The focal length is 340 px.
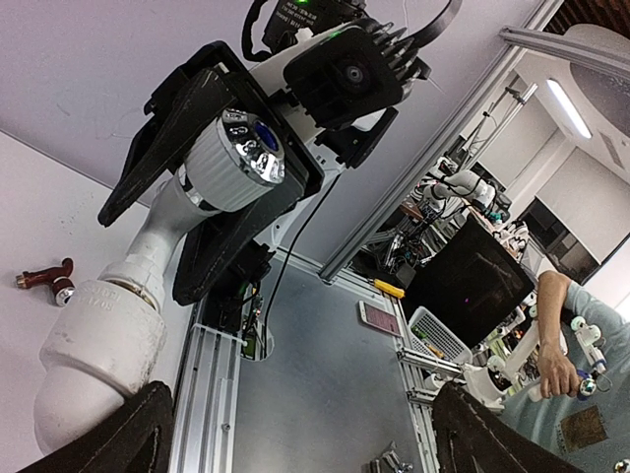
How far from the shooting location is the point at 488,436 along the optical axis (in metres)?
0.061

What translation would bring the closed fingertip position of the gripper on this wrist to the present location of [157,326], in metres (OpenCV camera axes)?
(-0.048, -0.021, 0.003)

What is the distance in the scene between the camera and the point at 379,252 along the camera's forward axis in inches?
104.42

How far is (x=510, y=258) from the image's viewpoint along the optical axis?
1.421 metres

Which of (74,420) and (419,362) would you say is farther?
(419,362)

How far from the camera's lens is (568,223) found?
3728 mm

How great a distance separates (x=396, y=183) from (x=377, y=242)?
1.995 m

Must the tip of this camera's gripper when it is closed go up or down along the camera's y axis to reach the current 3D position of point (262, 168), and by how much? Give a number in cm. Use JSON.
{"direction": "up", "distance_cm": 7.5}

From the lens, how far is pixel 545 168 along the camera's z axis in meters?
4.195

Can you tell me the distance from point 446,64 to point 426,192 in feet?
6.150

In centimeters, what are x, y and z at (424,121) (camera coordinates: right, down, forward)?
(24.5, -22.5, 64.1)

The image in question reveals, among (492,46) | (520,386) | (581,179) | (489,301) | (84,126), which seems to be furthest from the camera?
(581,179)

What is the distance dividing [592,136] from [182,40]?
467.8cm

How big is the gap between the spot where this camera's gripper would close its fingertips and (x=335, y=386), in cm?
58.0

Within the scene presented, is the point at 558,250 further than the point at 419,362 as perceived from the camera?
Yes

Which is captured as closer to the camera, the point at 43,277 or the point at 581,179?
the point at 43,277

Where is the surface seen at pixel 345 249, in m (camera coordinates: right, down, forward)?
(0.093, 0.046, 0.810)

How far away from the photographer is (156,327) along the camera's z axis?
96mm

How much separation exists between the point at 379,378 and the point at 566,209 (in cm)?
478.9

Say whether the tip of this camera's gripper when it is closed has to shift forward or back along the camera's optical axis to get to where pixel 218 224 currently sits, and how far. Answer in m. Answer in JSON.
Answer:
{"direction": "forward", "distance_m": 0.048}

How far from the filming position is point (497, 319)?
4.648 ft

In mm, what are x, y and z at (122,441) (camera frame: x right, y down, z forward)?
(-45, 51, 62)

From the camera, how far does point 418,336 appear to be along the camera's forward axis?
1.337 m

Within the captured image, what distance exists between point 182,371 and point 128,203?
45.6 centimetres

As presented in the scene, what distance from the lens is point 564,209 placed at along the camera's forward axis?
384.4 centimetres

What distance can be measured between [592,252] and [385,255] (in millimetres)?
3151

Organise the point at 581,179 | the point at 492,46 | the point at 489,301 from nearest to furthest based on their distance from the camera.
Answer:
the point at 492,46 → the point at 489,301 → the point at 581,179
